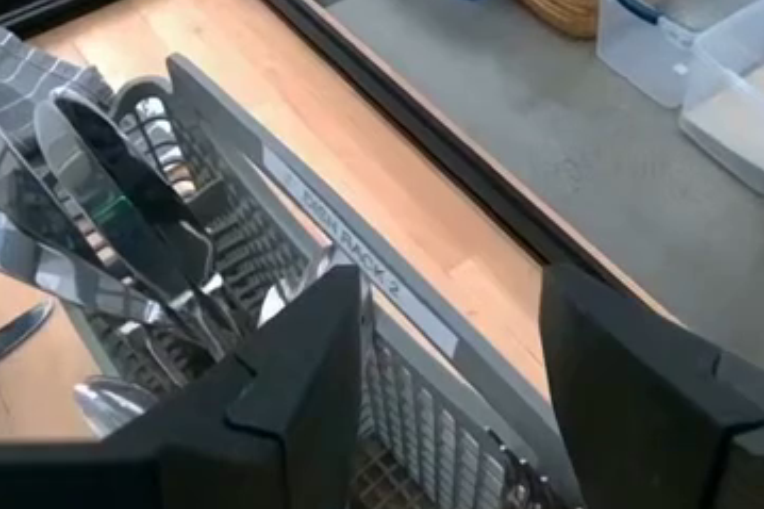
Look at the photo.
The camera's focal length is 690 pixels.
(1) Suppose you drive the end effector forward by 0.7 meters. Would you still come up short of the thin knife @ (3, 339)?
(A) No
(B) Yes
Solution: (A) No
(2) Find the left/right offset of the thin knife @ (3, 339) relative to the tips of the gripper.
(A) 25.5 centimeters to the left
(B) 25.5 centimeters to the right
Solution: (A) 25.5 centimeters to the left
